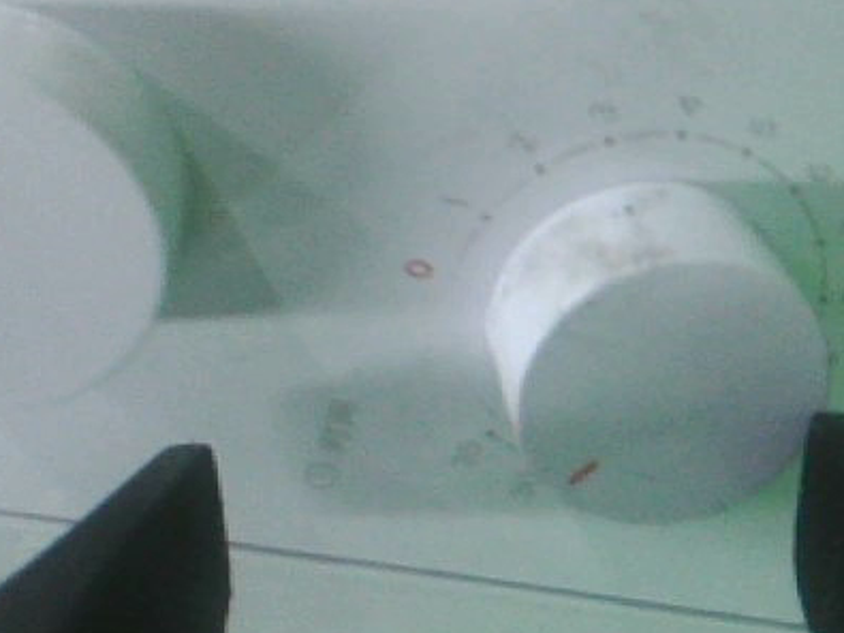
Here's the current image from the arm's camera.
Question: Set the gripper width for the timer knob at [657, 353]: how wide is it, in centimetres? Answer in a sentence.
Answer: The estimated width of the timer knob at [657, 353] is 3.5cm.

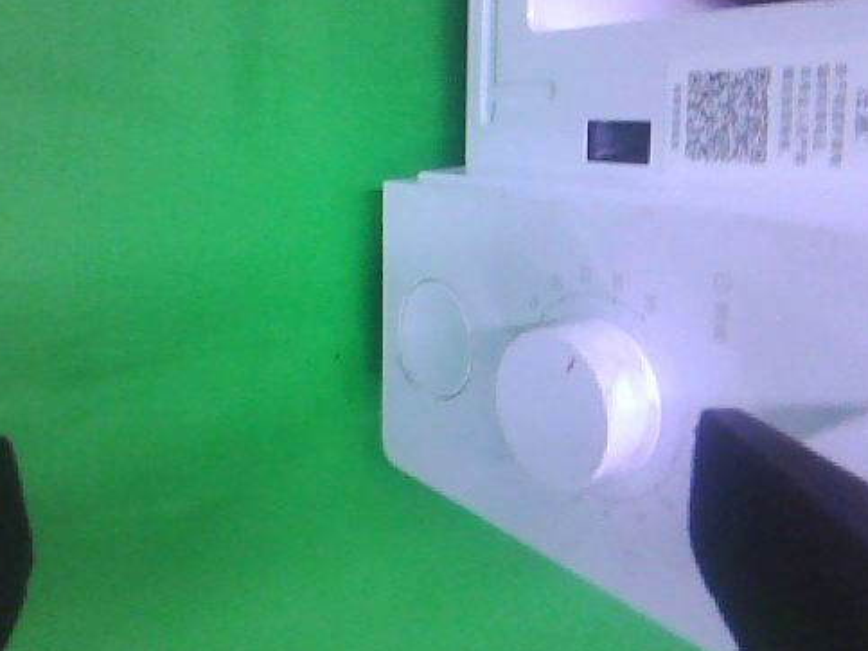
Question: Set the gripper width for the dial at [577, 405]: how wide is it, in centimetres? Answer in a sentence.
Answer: The estimated width of the dial at [577, 405] is 3.7cm.

